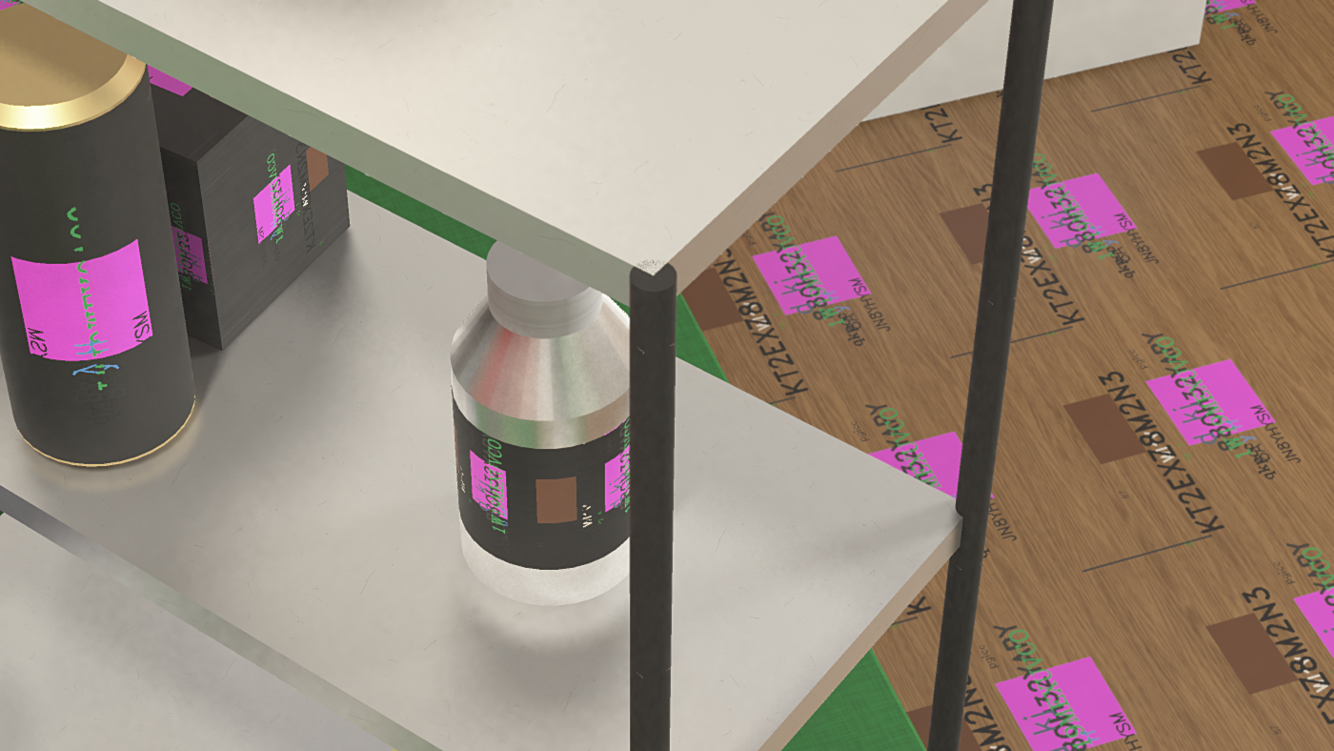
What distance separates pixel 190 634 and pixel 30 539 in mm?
80

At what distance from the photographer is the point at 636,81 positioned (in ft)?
2.117

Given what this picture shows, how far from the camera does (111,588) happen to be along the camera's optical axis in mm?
1088

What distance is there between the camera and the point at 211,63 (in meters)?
0.652

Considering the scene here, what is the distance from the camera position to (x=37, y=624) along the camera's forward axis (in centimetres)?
107.5

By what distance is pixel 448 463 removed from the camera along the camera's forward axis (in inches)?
33.41

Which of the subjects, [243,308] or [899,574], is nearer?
[899,574]

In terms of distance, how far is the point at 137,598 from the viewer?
108.5 centimetres

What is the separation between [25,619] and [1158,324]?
49.59 inches

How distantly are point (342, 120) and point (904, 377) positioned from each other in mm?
1519

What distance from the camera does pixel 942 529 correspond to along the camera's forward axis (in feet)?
2.729

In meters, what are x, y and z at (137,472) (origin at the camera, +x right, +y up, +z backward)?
(-0.153, -0.028, -0.845)

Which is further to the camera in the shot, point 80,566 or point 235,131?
point 80,566

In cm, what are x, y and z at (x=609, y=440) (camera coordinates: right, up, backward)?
(-1.5, -1.7, -77.3)

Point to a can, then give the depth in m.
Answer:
(86, 250), 0.784 m

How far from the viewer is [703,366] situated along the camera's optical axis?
1.192 meters

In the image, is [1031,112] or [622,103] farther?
[1031,112]

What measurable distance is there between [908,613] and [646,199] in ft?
4.528
